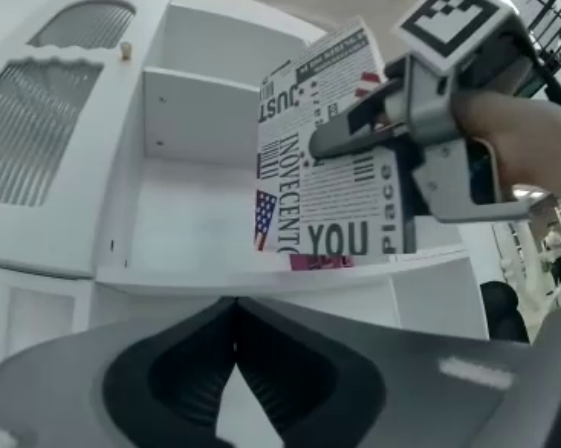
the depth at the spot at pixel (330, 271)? 11.8 in.
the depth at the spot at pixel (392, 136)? 6.3 in.
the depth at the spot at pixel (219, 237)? 19.5 in.
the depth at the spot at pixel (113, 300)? 9.9 in.
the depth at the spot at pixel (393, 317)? 25.6 in.
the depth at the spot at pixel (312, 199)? 9.3 in.
